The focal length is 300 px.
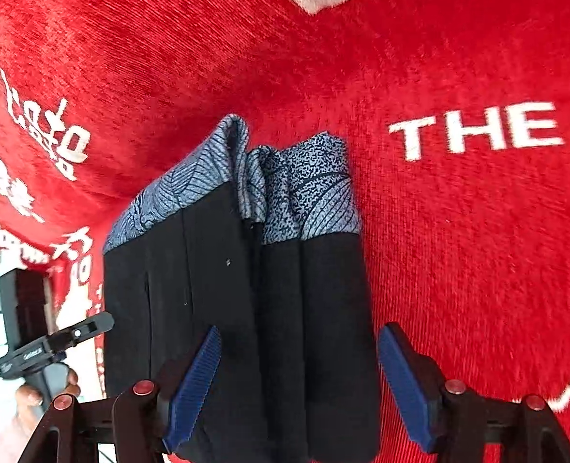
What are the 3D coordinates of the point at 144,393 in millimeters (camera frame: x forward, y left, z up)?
(69, 41, -45)

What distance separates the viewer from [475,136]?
12.0cm

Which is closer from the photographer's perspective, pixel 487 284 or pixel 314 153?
pixel 487 284

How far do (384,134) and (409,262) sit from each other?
2.87 inches

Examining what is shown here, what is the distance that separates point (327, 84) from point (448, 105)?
8.3 cm

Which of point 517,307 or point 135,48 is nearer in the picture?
point 517,307

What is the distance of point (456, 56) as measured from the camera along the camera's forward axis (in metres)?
0.127

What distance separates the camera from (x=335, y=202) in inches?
5.29

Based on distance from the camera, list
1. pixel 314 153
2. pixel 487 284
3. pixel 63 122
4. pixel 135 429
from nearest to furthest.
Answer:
pixel 135 429 → pixel 487 284 → pixel 314 153 → pixel 63 122

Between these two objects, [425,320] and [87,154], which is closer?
[425,320]

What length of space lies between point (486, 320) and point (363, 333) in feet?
0.188

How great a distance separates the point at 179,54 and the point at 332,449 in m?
0.228

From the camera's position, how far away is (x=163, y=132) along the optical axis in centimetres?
22.7

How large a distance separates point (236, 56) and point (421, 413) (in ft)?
0.619

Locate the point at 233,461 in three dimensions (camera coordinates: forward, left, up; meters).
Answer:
(0.116, 0.028, -0.116)

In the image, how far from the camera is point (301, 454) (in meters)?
0.110

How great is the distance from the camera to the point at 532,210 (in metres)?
0.098

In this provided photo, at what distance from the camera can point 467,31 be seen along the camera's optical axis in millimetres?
113

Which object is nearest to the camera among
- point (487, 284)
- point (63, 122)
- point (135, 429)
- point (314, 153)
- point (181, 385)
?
point (135, 429)

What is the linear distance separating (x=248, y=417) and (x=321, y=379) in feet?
0.126

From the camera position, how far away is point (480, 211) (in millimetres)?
115

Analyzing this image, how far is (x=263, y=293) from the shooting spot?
0.434 ft

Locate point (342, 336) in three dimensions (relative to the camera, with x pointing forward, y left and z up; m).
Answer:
(0.121, -0.025, -0.045)
